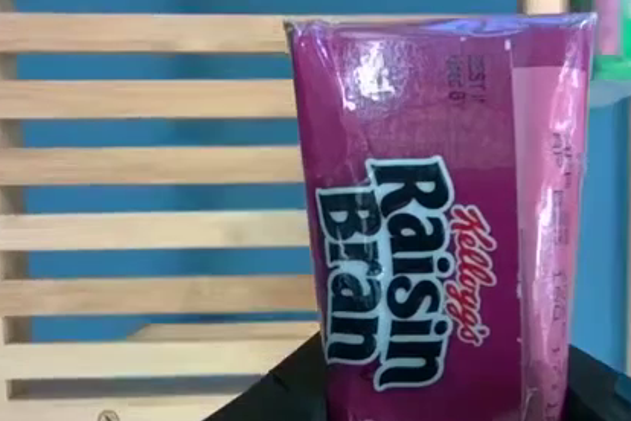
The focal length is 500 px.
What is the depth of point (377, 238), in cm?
7.4
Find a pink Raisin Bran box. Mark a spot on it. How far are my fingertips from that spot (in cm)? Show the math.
Where the fingertips would meet: at (437, 343), depth ≈ 10.9 cm
Pink Raisin Bran box: at (444, 101), depth ≈ 7.1 cm
Forward = object depth - fingertip depth = 7.1 - 10.9 = -3.8 cm
Right of the fingertips ≈ -0.3 cm
Down from the fingertips ≈ -4.1 cm
Distance = √(forward² + right² + down²) = √((-3.8)² + (-0.3)² + (-4.1)²) = 5.6 cm
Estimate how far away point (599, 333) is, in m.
0.40
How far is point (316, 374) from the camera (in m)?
0.07
